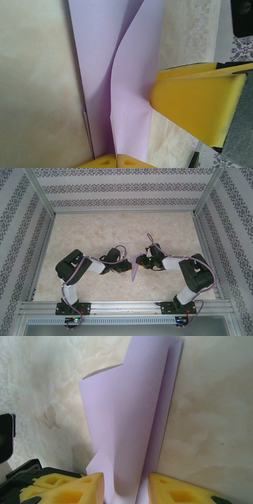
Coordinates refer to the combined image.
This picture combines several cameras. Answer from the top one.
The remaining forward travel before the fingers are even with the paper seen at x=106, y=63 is 0.4 in.
